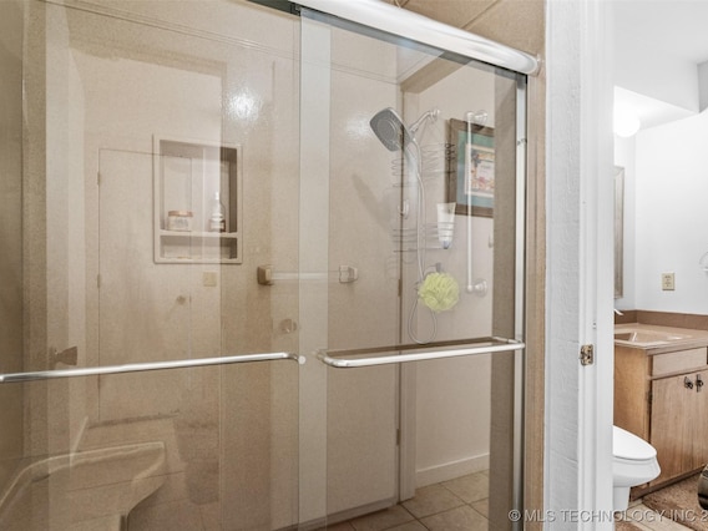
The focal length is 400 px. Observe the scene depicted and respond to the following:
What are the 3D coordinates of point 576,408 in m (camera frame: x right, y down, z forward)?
(0.60, 0.38, 1.09)

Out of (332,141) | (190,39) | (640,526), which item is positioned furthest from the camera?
(640,526)

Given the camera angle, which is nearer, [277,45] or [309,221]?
[309,221]

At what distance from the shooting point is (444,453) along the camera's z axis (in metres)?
1.21

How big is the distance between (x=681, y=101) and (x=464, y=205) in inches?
71.6

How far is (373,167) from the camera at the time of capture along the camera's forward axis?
1.09 metres

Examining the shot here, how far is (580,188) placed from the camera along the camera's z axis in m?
1.08

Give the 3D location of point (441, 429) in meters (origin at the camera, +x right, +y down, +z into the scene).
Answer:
(0.26, 0.50, 1.21)

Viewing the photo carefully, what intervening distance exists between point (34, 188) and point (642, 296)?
3.09 m

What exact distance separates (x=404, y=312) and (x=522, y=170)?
0.58m

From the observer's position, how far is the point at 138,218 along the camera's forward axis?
49.1 inches

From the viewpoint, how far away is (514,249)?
125cm

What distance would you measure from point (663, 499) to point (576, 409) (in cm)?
154

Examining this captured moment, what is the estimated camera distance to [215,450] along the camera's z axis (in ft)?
4.45

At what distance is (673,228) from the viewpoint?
230 cm

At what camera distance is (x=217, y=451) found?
1.36 metres

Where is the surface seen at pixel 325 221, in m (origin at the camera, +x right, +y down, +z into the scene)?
(-0.08, -0.12, 1.07)

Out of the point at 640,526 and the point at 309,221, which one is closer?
the point at 309,221

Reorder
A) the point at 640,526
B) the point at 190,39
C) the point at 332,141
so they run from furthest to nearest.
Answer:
the point at 640,526
the point at 190,39
the point at 332,141

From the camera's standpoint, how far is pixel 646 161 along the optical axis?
248cm

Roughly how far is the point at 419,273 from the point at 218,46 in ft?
3.37

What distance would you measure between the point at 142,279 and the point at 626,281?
8.91ft

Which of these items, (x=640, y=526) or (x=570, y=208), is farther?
(x=640, y=526)
